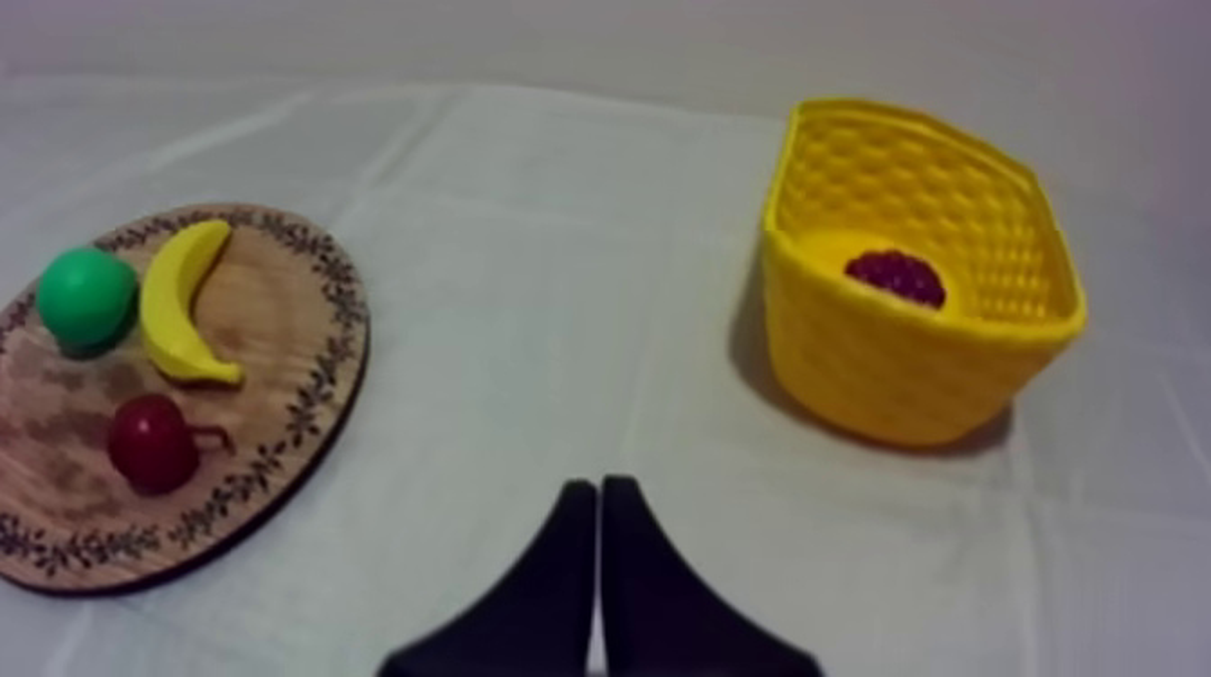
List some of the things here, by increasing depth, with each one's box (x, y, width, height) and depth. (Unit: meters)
1. red toy cherry: [108, 394, 121, 101]; 0.270 m
2. green toy fruit: [36, 248, 101, 103]; 0.320 m
3. yellow toy banana: [139, 220, 102, 164]; 0.324 m
4. round wooden board: [0, 203, 368, 391]; 0.385 m
5. purple toy grapes: [845, 250, 101, 58]; 0.393 m
6. yellow basket: [762, 101, 325, 346]; 0.457 m

